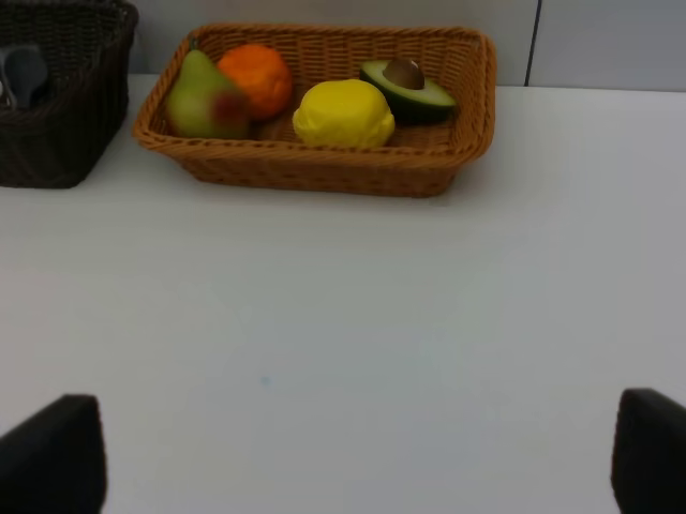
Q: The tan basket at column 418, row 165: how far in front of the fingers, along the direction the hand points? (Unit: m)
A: Approx. 0.380 meters
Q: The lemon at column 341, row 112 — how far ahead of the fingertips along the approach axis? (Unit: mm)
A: Approx. 438 millimeters
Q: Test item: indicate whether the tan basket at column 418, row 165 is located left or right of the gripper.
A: Right
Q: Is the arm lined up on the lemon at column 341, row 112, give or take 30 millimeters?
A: Yes
